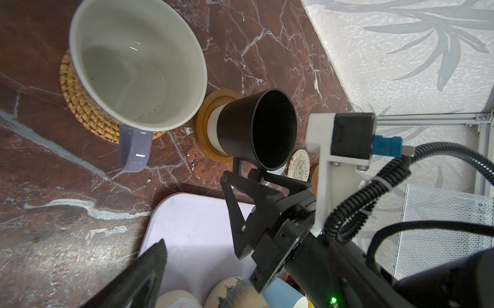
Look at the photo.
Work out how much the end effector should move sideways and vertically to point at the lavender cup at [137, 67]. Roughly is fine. 12 cm left / 8 cm up
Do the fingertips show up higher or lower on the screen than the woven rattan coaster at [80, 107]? lower
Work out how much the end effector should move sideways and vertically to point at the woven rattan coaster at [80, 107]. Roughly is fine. 16 cm left / 5 cm up
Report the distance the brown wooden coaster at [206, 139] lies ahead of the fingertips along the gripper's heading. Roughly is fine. 17 cm
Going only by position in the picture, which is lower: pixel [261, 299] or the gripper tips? pixel [261, 299]
